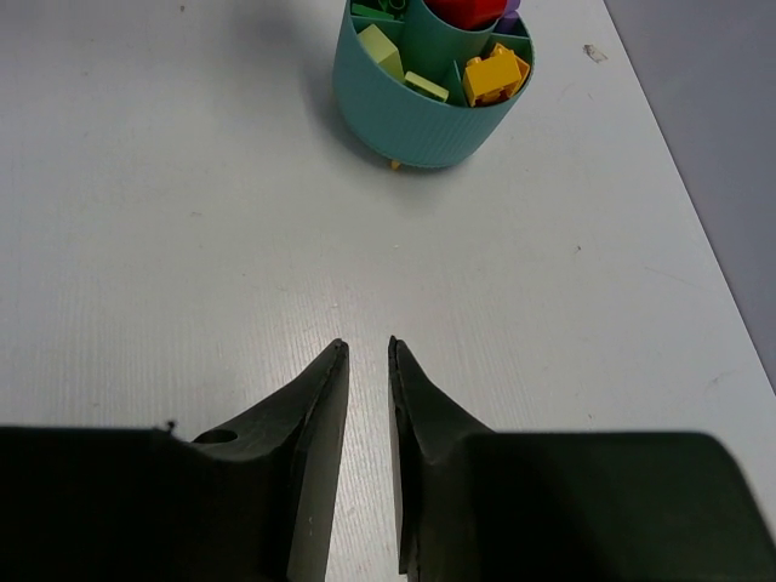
[request] What depth would a depth sensor at the camera report for the lego at pixel (x=414, y=79)? Round it.
[reply] 0.32 metres
[request] do i go right to grab the lego at pixel (x=414, y=79)?
[reply] Yep
